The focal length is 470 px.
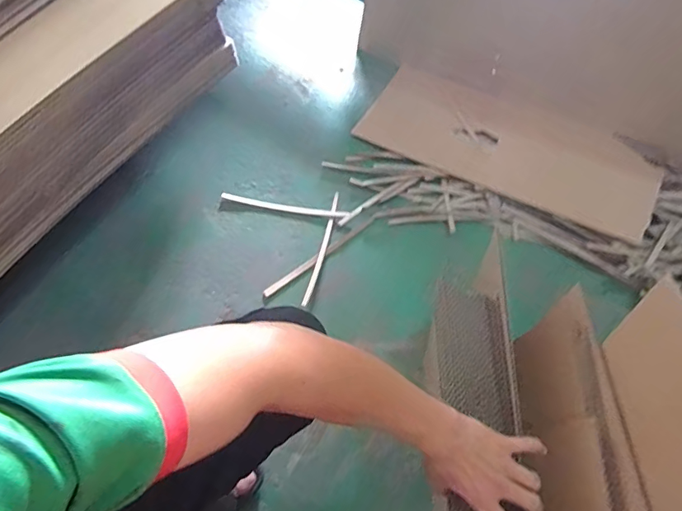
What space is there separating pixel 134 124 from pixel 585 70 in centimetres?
99.2

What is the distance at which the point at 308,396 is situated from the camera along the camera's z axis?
361 mm

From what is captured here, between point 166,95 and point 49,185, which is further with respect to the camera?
point 166,95

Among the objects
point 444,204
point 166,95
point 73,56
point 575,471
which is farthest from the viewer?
point 444,204

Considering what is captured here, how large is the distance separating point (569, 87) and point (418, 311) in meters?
0.656

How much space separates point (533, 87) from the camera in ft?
3.809

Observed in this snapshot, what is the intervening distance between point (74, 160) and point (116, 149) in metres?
0.092

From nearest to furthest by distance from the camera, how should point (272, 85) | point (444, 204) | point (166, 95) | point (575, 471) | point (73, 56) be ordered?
1. point (575, 471)
2. point (73, 56)
3. point (166, 95)
4. point (444, 204)
5. point (272, 85)

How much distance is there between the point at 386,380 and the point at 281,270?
584mm

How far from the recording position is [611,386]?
58.0 cm

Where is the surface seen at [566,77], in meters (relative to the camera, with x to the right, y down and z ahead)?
(0.525, -0.417, 1.127)

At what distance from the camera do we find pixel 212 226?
99.4 cm

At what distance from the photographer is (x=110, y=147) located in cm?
84.7

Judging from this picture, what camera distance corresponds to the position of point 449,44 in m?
1.175

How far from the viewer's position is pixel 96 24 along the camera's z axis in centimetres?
78.5

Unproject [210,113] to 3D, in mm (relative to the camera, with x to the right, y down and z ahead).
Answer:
(-280, -305, 1002)

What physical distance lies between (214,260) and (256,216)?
0.450ft

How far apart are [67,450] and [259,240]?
793 millimetres

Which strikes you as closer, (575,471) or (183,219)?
(575,471)

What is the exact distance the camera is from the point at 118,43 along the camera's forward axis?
770 mm

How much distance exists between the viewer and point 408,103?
122.5 cm

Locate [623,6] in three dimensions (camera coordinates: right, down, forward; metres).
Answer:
(0.602, -0.533, 1.035)

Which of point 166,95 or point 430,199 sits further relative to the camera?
point 430,199
